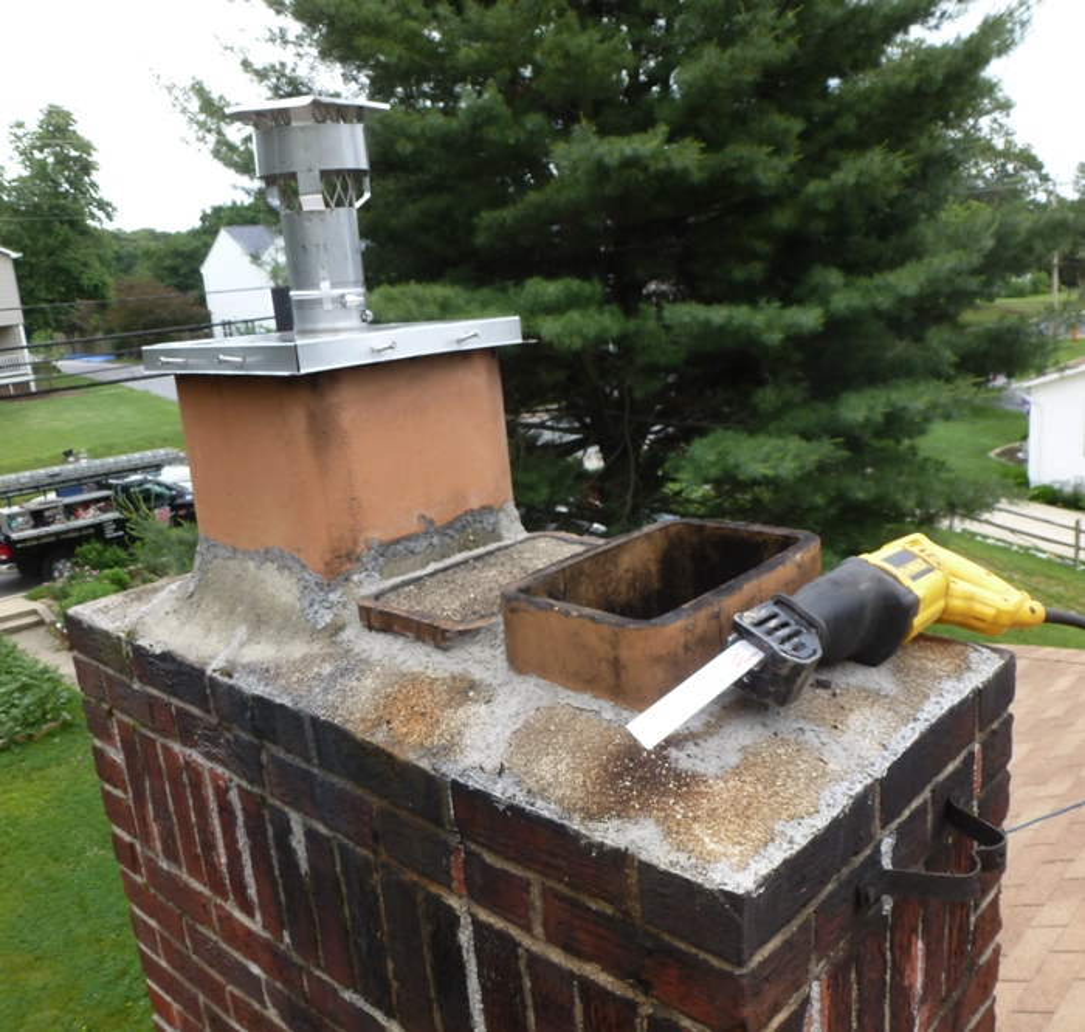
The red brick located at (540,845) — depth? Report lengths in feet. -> approximately 4.8 feet
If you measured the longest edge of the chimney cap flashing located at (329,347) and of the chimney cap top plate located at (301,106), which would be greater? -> the chimney cap flashing
